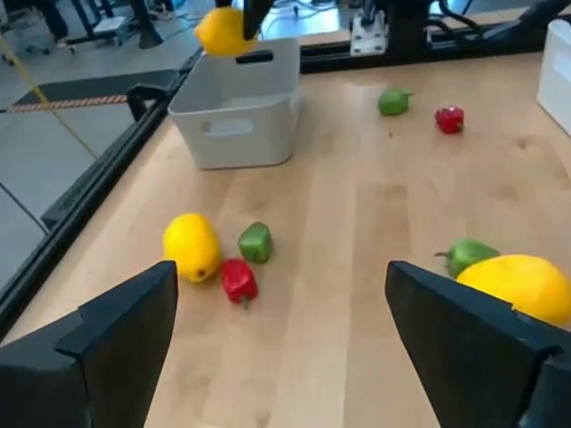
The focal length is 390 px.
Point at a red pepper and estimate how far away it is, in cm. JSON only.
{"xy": [239, 284], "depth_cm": 31.3}
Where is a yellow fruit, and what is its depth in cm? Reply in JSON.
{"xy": [520, 278], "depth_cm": 23.9}
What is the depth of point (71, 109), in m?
3.126
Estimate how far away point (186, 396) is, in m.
0.274
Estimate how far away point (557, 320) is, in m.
0.233
